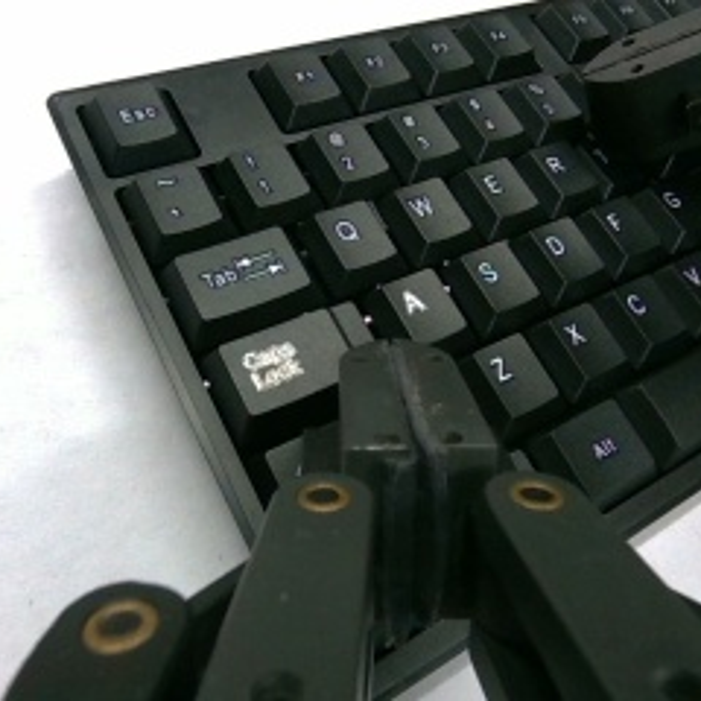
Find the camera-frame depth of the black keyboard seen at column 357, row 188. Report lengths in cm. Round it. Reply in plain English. The distance between the lens and the black keyboard seen at column 357, row 188 is 13 cm.
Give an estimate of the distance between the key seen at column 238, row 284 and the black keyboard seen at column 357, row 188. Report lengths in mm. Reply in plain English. The vector from the key seen at column 238, row 284 to the black keyboard seen at column 357, row 188 has a length of 35 mm.
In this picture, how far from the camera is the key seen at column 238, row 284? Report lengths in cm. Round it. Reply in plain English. In this image, the depth of the key seen at column 238, row 284 is roughly 11 cm.
